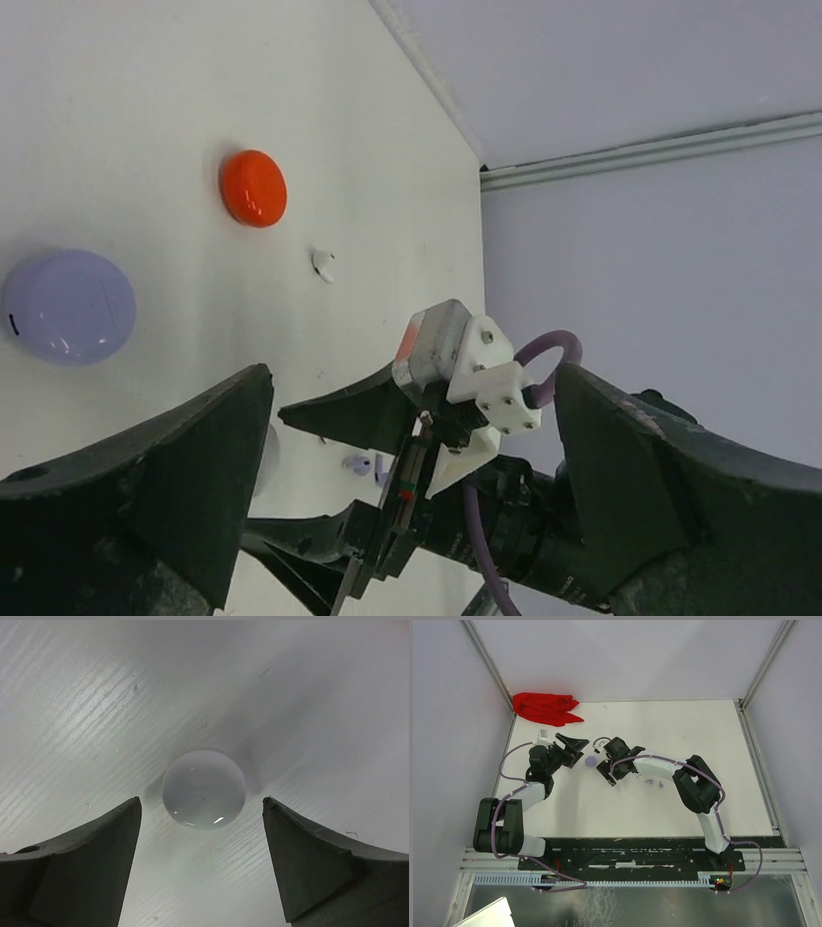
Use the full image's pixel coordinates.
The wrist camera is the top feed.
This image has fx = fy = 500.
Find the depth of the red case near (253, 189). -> approx. 30.8 cm
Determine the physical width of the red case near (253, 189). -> approx. 4.4 cm
